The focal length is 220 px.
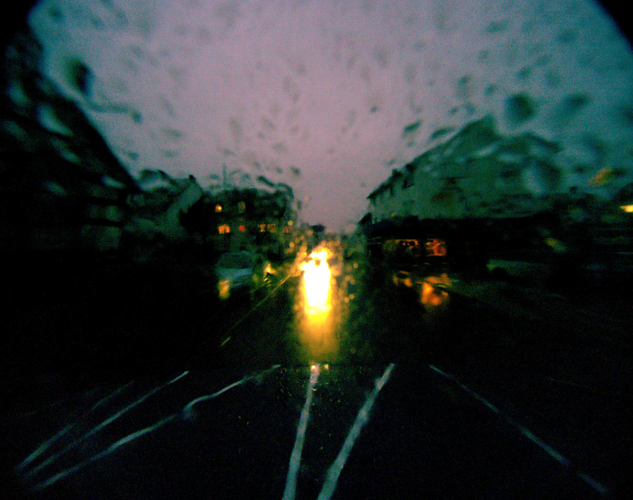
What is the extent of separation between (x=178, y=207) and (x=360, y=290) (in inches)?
1341

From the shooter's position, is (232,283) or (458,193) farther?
(458,193)

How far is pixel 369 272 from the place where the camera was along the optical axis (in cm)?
1586

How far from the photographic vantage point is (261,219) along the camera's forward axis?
32.6 meters

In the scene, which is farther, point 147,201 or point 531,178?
point 147,201

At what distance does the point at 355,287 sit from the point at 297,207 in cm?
3205

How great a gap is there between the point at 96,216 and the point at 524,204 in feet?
92.0

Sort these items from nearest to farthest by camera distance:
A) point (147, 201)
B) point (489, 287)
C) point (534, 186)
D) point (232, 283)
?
point (232, 283) < point (489, 287) < point (534, 186) < point (147, 201)

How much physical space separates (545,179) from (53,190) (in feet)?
97.9

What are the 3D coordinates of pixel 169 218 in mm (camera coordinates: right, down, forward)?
(-20975, -4792, 31351)

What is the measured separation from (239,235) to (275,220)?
6089 mm

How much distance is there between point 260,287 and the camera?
7711 mm

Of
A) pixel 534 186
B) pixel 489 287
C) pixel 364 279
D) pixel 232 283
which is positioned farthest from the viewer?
pixel 534 186

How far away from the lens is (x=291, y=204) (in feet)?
120

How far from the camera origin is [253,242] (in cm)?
2829

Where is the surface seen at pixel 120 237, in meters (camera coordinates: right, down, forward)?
(-6.90, -0.53, 7.77)

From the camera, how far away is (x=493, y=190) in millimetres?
19573

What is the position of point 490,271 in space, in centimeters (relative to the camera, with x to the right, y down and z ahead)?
(853, 93, 1096)

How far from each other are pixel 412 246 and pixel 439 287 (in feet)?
46.7

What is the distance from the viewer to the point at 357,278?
12.0 m

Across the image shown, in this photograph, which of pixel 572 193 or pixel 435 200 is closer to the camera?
pixel 435 200

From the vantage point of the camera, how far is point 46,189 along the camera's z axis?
580cm

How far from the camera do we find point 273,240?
32554 millimetres
